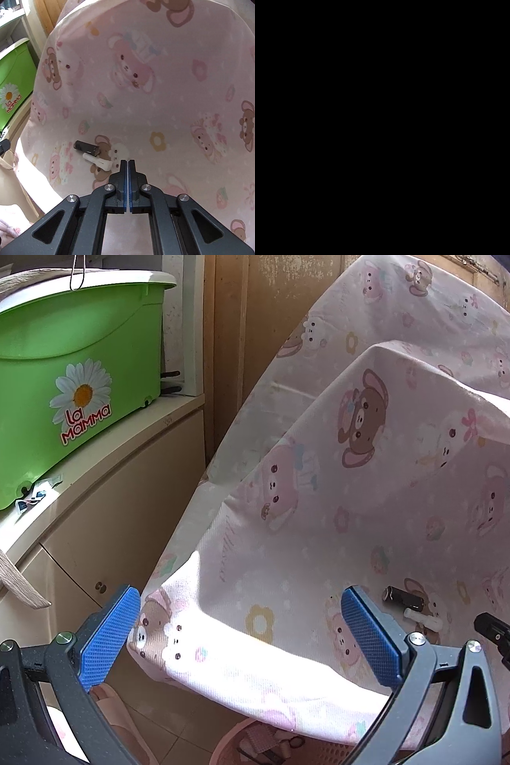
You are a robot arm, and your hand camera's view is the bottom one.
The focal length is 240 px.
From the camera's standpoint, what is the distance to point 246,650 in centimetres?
16.9

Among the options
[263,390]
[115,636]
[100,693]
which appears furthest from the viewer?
[100,693]

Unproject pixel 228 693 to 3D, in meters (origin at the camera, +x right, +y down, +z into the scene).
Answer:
(-0.018, 0.137, 0.142)

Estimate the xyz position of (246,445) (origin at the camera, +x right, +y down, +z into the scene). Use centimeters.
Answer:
(-0.9, -7.8, 28.3)

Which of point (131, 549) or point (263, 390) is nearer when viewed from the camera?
point (263, 390)

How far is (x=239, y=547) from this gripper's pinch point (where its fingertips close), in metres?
0.087

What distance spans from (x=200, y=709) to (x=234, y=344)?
91.5cm

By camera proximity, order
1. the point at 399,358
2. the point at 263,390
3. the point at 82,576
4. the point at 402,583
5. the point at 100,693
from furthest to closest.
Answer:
the point at 100,693 > the point at 82,576 > the point at 263,390 > the point at 402,583 > the point at 399,358

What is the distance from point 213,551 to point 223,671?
0.330 ft

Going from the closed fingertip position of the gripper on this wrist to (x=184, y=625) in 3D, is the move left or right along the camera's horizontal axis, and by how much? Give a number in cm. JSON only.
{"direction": "left", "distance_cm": 4.9}

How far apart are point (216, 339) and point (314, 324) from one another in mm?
402

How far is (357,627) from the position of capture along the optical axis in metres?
0.089

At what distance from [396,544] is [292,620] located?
5.91 inches

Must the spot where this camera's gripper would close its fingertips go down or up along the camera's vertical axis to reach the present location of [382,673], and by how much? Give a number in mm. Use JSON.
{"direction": "down", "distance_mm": 18}

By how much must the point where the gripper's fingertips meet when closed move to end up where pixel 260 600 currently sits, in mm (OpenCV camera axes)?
(14, 41, 71)

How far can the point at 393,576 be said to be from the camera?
22.8 centimetres

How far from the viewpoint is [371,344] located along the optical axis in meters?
0.266

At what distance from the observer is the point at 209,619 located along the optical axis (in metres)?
0.184

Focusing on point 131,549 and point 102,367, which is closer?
point 102,367

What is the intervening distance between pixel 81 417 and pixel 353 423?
365mm

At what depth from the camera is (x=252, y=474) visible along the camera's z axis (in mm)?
215

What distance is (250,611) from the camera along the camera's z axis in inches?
7.60

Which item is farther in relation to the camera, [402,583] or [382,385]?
[402,583]

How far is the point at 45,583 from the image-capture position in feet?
0.785

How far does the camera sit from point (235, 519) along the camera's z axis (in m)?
0.221

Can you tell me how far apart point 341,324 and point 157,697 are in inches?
31.81

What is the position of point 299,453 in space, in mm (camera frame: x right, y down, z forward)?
(40, -51, 209)
